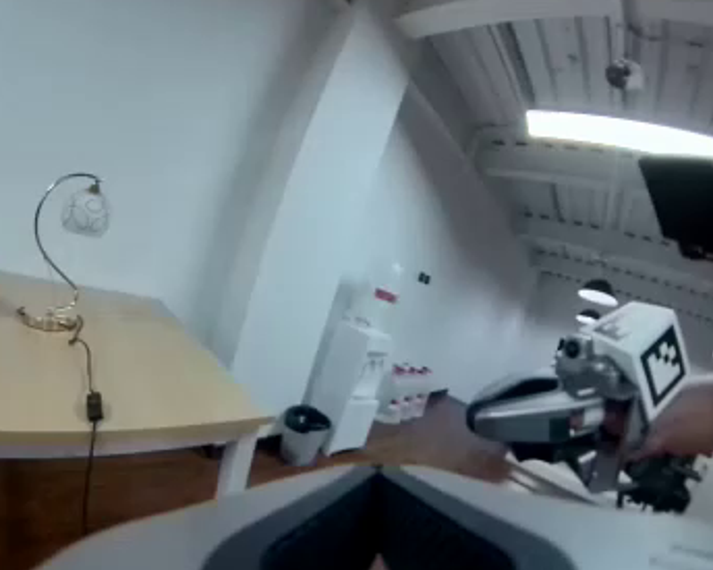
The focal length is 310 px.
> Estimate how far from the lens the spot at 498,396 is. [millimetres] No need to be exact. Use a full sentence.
The range from the camera to the spot at 498,396 is 241 mm.
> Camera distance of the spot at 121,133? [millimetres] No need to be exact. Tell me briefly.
The camera depth at the spot at 121,133 is 1021 mm.
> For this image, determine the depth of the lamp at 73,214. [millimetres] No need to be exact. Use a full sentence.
The range from the camera to the lamp at 73,214 is 617 mm.
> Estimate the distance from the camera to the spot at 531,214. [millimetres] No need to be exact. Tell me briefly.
The spot at 531,214 sits 4619 mm from the camera.
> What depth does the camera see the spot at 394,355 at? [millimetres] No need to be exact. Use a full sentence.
By my estimate, the spot at 394,355 is 2992 mm from the camera.
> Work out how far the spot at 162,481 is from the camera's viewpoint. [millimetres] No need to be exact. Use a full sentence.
The distance from the camera to the spot at 162,481 is 1077 mm.
